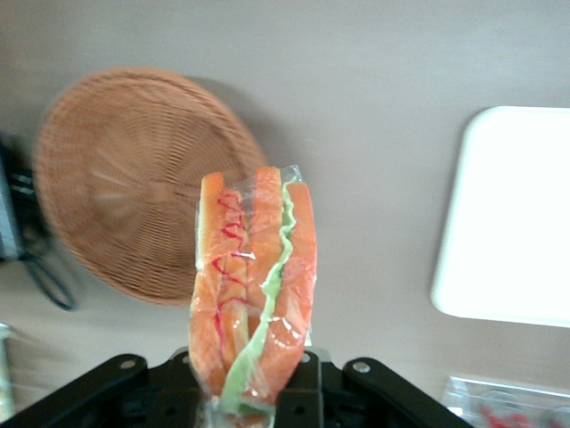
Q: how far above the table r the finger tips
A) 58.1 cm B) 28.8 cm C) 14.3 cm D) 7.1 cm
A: B) 28.8 cm
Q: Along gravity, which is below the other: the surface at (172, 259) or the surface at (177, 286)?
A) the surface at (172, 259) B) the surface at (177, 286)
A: A) the surface at (172, 259)
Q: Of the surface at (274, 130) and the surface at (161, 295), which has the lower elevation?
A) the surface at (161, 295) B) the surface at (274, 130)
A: B) the surface at (274, 130)
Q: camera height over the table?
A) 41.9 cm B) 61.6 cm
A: A) 41.9 cm
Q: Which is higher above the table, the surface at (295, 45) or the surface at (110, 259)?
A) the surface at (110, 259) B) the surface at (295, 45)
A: A) the surface at (110, 259)
